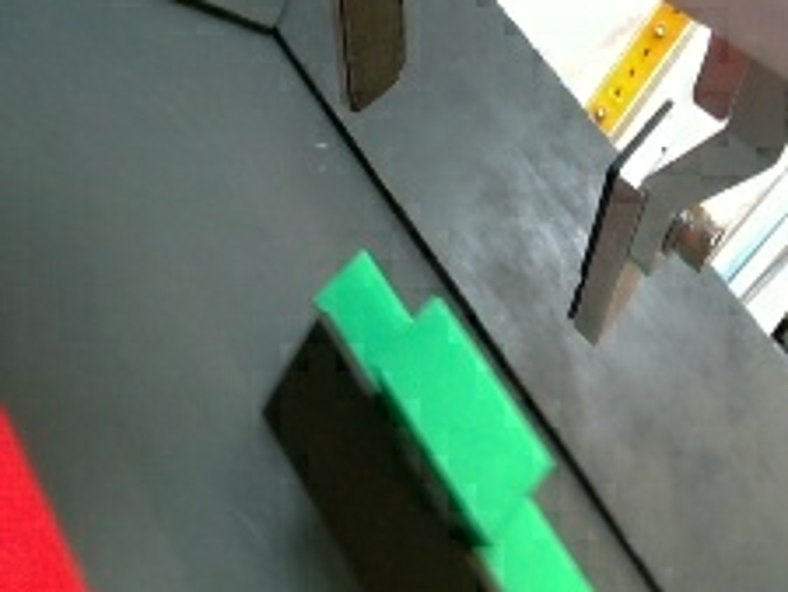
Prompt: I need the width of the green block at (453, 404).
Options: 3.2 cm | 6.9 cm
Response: 3.2 cm

